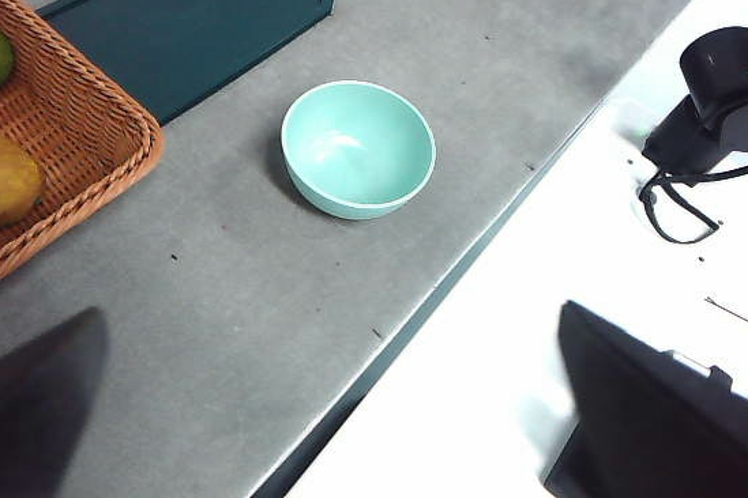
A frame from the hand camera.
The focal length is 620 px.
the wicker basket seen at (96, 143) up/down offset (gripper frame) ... down 7.2 cm
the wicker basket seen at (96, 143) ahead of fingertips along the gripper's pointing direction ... 33.9 cm
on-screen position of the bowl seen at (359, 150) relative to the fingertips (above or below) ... above
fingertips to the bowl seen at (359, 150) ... 40.6 cm
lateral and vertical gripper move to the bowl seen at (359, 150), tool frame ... right 1.9 cm, down 9.6 cm
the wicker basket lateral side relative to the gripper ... left
